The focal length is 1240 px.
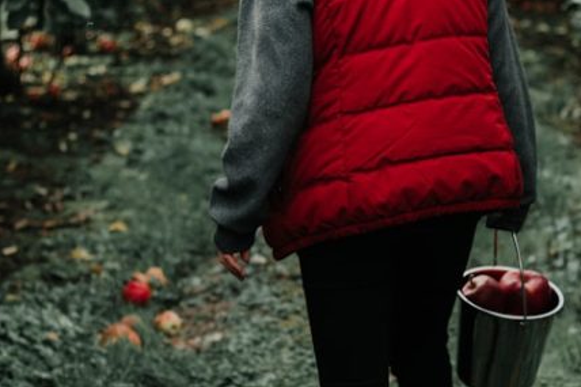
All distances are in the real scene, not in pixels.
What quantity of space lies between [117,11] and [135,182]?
2496mm

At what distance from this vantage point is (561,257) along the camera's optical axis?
5238 millimetres

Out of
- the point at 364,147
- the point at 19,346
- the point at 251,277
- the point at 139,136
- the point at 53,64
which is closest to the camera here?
the point at 364,147

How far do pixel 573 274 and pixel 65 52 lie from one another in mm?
4533

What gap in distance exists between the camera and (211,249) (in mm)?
5450

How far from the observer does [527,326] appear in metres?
3.04

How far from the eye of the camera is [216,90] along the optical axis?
7.74 meters

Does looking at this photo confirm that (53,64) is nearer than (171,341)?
No

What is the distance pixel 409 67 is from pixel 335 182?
0.28 metres

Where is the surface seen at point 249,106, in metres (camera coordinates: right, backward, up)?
(-0.08, -2.53, 0.17)

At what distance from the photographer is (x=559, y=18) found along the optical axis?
404 inches

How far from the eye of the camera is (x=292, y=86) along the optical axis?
2.52 meters

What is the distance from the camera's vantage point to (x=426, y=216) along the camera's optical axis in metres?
2.59

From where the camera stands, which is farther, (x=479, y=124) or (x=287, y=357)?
(x=287, y=357)

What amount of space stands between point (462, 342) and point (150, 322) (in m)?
1.73

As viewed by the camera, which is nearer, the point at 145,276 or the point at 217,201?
the point at 217,201

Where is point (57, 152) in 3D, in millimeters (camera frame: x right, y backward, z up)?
(-1186, -6509, 204)

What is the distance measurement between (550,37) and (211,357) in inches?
233

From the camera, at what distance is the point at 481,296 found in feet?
10.4

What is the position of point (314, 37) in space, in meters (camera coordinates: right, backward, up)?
(0.05, -2.57, 0.32)

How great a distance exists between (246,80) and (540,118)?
5173 mm

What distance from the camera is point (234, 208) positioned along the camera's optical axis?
2.60 m

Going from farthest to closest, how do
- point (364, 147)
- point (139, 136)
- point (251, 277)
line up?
point (139, 136) > point (251, 277) > point (364, 147)
